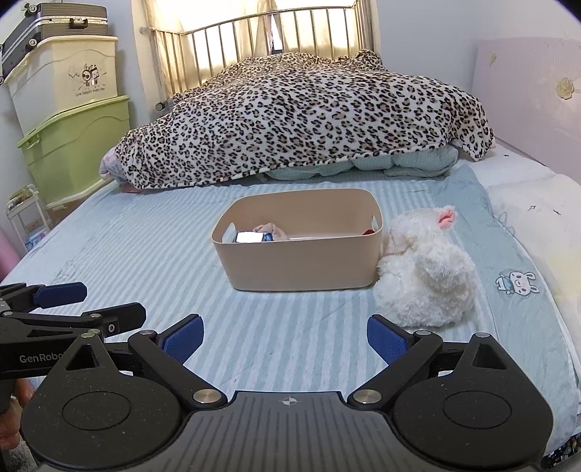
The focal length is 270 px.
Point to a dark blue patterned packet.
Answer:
(254, 237)

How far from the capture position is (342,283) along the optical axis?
0.46 m

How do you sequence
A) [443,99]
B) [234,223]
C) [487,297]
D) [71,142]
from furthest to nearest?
[71,142] → [443,99] → [234,223] → [487,297]

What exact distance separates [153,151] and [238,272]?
0.76 meters

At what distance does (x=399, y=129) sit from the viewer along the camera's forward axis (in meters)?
0.73

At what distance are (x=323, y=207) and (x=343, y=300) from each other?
226mm

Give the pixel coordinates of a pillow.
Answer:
(537, 218)

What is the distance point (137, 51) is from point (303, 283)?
5.835ft

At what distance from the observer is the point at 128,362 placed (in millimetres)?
75

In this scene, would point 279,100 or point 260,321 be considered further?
point 279,100

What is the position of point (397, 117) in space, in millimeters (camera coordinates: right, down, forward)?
(332, -424, 714)

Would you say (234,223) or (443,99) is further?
(443,99)

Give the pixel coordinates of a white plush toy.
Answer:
(425, 272)

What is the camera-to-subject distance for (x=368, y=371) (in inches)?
13.22

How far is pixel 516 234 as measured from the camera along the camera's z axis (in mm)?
493

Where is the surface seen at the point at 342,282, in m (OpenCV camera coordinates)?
(0.088, 0.048, 0.455)

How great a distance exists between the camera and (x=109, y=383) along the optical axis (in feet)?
0.17

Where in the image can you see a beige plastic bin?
(298,261)

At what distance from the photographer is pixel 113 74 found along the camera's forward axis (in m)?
1.10

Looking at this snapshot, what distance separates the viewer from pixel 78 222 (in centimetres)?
87.3

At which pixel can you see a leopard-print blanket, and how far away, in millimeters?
[301,116], 768 millimeters

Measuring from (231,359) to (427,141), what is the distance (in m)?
0.80
